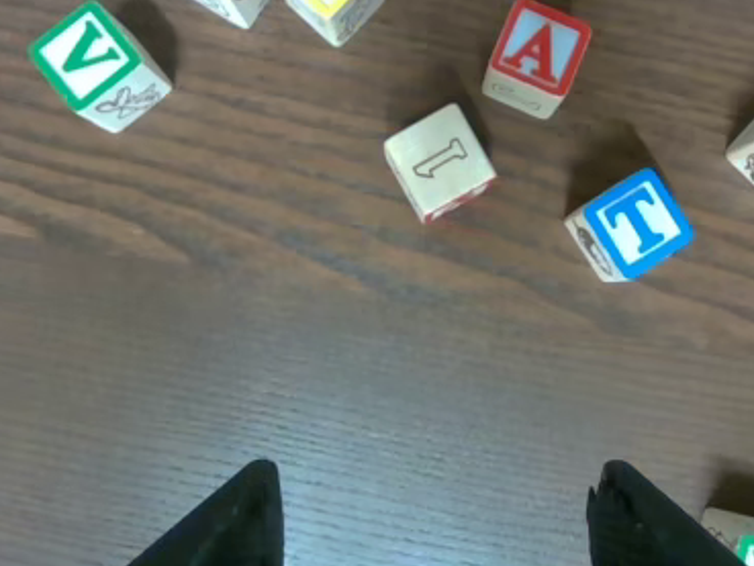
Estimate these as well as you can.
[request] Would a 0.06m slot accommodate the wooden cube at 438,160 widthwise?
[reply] yes
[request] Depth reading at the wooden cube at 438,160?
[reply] about 0.231m
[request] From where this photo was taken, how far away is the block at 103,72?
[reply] about 0.230m
